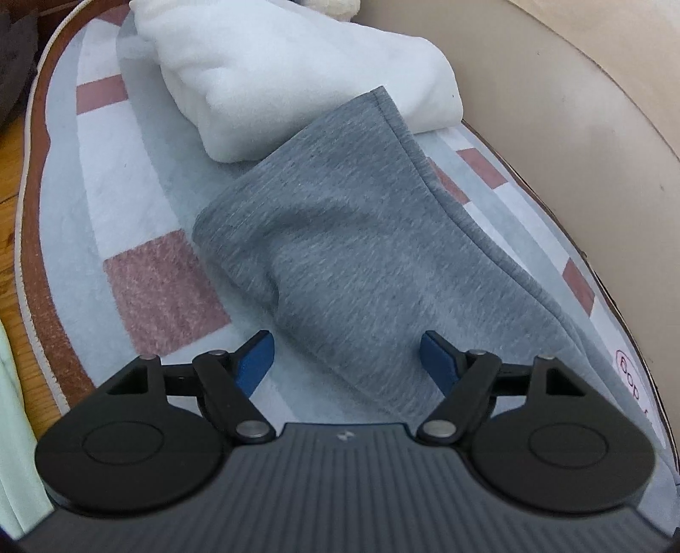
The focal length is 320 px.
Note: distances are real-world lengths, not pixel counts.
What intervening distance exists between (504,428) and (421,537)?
0.110 ft

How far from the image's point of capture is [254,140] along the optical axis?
0.611 ft

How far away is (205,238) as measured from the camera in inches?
5.87

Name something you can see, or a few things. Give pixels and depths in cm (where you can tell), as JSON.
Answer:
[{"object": "pale mint cloth", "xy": [15, 434]}, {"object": "folded grey heathered knit garment", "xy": [349, 251]}, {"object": "beige smooth sofa cushion", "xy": [574, 119], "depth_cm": 30.9}]

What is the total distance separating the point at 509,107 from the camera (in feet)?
1.22

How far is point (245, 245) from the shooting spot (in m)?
0.15

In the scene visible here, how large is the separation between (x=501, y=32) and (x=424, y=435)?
0.53 meters

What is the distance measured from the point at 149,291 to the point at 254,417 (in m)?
0.13

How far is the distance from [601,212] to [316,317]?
1.392ft

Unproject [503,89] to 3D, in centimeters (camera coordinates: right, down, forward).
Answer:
(23.4, -28.1, 36.7)

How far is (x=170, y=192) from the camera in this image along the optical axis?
187mm

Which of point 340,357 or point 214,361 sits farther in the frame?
point 340,357

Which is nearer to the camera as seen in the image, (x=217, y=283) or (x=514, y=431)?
(x=514, y=431)

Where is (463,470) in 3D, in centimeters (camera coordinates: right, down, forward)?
(2.2, 3.6, 4.9)

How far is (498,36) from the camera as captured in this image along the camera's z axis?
33.0cm

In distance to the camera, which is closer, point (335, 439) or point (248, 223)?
point (335, 439)

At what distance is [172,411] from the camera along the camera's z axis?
0.204ft

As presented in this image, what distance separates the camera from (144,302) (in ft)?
0.49
